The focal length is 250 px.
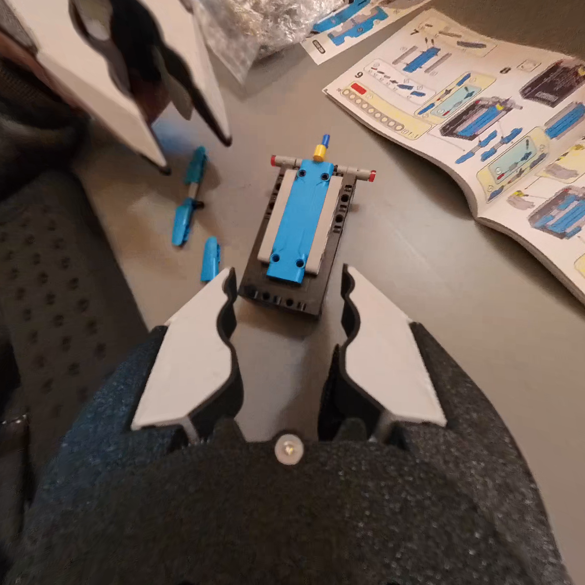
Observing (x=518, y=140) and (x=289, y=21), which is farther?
(x=289, y=21)

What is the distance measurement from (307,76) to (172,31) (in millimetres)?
158

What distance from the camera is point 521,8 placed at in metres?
0.218

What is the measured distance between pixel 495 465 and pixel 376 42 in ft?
1.094

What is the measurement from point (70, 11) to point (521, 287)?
294 millimetres

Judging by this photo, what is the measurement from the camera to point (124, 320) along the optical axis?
7.67 inches

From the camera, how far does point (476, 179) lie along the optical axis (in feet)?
0.562

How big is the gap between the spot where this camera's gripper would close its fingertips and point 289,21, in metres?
0.243

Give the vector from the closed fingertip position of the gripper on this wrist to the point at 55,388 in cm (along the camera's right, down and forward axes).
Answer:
(-17.4, 8.6, 2.9)

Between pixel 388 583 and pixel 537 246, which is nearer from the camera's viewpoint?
pixel 388 583

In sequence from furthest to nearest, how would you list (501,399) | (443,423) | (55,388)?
(55,388) > (501,399) > (443,423)

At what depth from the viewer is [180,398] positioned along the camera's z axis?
66mm

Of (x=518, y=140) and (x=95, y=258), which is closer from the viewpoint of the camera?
(x=518, y=140)

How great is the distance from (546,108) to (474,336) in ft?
0.556

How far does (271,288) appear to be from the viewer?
161mm

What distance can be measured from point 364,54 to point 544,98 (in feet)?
0.505

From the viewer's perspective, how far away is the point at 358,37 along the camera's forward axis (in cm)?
24.0

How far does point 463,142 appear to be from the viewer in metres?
0.178

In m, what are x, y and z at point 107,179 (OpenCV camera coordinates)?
(-0.187, -0.114, 0.248)

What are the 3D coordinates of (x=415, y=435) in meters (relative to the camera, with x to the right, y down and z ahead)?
(0.029, 0.034, 0.058)

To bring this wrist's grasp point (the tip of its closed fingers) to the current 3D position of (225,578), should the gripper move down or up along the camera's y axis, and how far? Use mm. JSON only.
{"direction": "down", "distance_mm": 58}

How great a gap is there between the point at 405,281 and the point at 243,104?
23.0cm

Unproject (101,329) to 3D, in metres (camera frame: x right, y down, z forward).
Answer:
(-0.146, 0.028, 0.188)

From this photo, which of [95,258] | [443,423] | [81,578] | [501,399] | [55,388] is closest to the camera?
[81,578]

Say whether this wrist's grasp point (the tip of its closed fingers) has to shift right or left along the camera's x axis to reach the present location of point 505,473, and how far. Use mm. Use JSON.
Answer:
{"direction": "right", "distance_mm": 45}

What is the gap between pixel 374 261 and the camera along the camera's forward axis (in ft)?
0.621

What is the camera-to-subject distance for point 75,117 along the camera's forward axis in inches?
9.39
